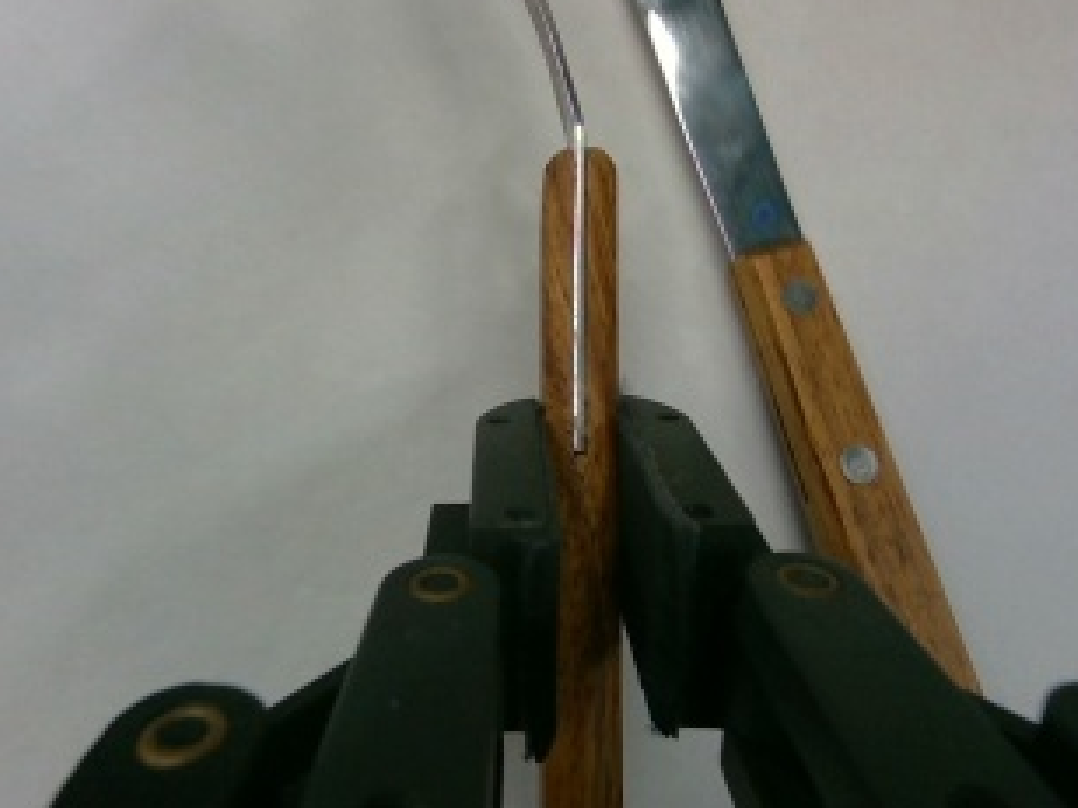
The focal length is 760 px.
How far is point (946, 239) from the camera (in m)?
0.133
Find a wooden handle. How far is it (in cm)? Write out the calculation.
Position in the image: (855, 505)
Endpoints: (804, 495), (895, 459)
Size in pixels = √((895 - 804)² + (495 - 459)²) = 98 px
Actual size ≈ 1.5 cm
Depth = focal length × actual size / size in pixels = 760 × 1.5 / 98 = 11.6 cm
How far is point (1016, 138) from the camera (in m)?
0.137
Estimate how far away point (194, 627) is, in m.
0.116
